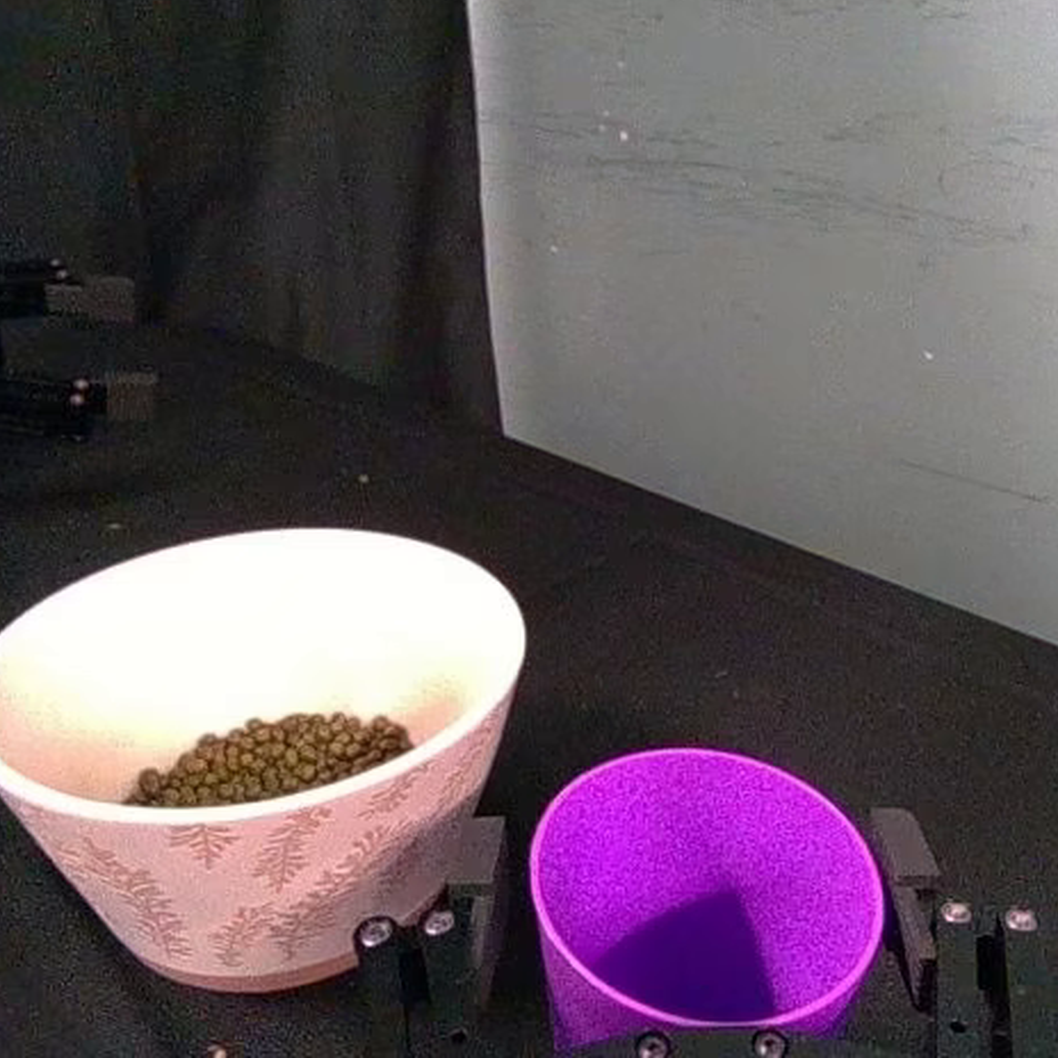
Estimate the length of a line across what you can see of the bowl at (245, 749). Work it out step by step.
Physical size ~ 12.8 cm
Opposite edges: (73, 882), (474, 563)
Apparent size = sqrt((474 - 73)**2 + (882 - 563)**2) = 512 px
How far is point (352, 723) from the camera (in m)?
0.294
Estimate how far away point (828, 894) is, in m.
0.152
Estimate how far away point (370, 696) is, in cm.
29.6
